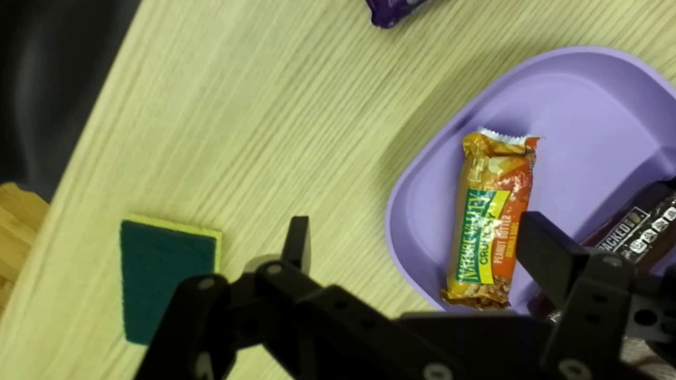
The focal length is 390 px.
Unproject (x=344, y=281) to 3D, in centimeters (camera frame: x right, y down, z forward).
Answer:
(0.2, 7.3, 29.6)

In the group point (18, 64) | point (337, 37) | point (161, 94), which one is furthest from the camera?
point (18, 64)

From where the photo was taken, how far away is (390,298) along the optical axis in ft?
0.978

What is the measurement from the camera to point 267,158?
0.879ft

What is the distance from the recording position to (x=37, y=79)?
1.764ft

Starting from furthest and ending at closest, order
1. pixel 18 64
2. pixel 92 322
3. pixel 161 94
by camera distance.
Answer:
pixel 18 64 → pixel 92 322 → pixel 161 94

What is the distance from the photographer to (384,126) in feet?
0.833

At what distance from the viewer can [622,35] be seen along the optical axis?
0.225 metres

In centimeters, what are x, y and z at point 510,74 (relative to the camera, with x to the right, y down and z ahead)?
(9.1, -6.0, 20.7)

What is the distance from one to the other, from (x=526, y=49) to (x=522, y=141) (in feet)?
0.186

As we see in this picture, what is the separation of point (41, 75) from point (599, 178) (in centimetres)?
66.7

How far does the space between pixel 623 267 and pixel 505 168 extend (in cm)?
12.3

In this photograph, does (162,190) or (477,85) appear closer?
(477,85)

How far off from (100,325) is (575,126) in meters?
0.397

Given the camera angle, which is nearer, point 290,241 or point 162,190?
point 290,241

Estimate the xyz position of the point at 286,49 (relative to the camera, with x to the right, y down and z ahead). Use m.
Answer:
(-0.035, -0.086, 0.242)

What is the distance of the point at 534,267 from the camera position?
0.467ft

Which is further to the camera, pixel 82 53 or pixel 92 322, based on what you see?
pixel 82 53

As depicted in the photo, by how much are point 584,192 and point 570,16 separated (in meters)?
0.111

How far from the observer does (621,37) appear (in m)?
0.225

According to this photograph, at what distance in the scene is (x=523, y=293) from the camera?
0.285 m

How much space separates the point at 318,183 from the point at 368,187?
0.036 metres

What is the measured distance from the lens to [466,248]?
0.246 meters
